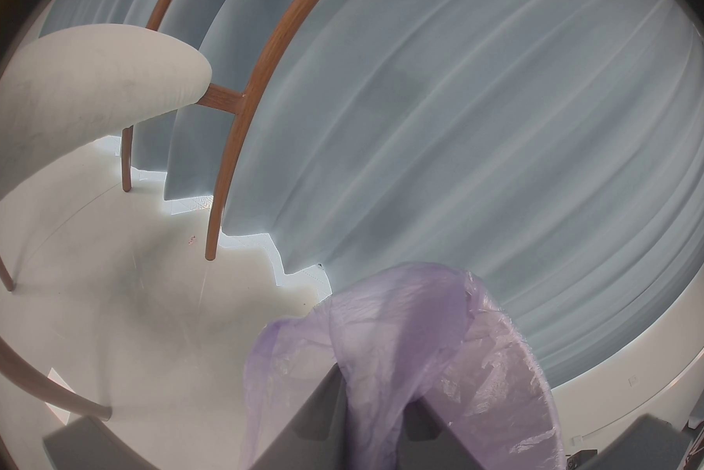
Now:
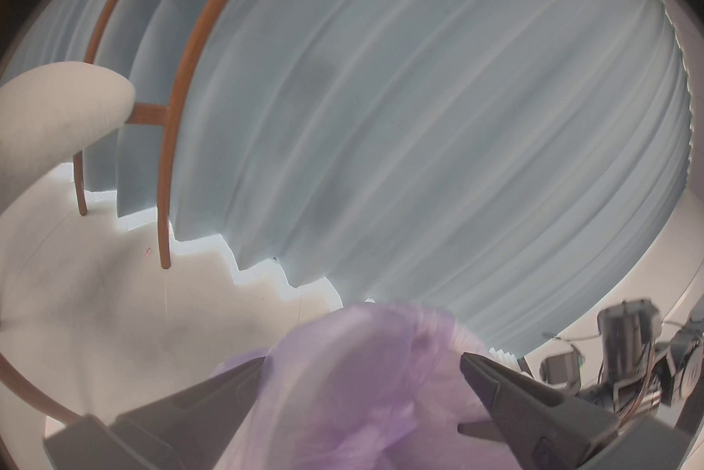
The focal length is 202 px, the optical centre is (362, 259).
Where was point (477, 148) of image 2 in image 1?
[541, 183]
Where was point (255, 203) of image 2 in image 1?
[315, 209]
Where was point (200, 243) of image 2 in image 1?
[246, 240]
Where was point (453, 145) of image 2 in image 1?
[518, 177]
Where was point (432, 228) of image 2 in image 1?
[488, 259]
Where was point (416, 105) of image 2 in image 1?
[494, 135]
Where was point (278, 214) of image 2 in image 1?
[336, 223]
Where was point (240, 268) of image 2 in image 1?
[286, 271]
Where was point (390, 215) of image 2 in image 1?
[445, 239]
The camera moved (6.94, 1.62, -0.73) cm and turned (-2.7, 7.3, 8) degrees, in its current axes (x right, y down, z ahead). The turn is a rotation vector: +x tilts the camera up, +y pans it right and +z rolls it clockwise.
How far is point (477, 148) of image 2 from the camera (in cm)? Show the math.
Same point in image 1: (541, 183)
Lens distortion: too large to triangulate
Depth by eye: about 41.2 cm
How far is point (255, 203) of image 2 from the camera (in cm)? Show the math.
Same point in image 1: (315, 209)
Lens distortion: too large to triangulate
Depth by eye: about 42.5 cm
